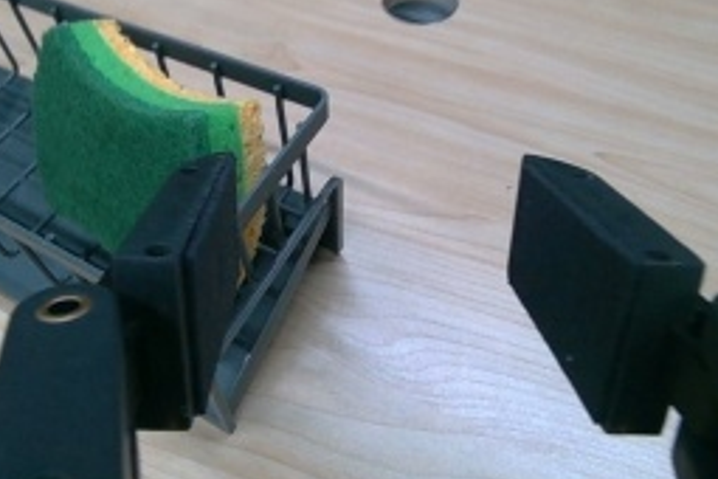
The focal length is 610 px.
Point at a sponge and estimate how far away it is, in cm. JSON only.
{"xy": [125, 125], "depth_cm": 19.2}
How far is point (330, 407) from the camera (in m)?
0.244
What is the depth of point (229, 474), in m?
0.230
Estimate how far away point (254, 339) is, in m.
0.237
